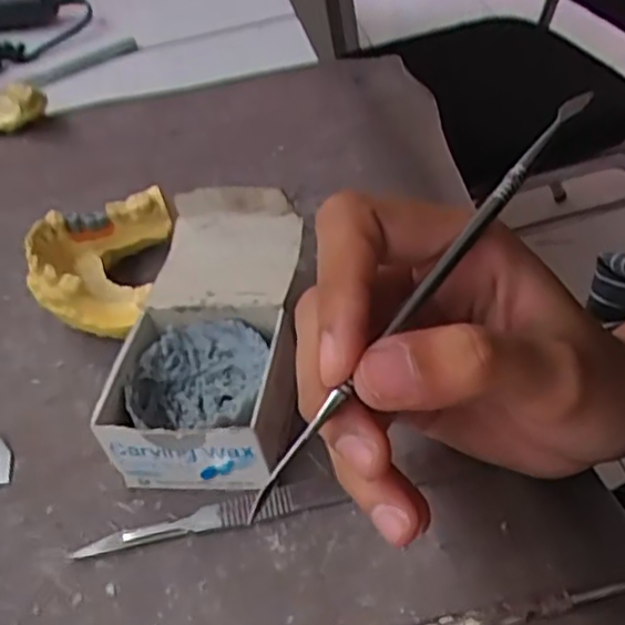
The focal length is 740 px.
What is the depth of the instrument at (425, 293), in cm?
18.9
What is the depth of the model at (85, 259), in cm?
32.1
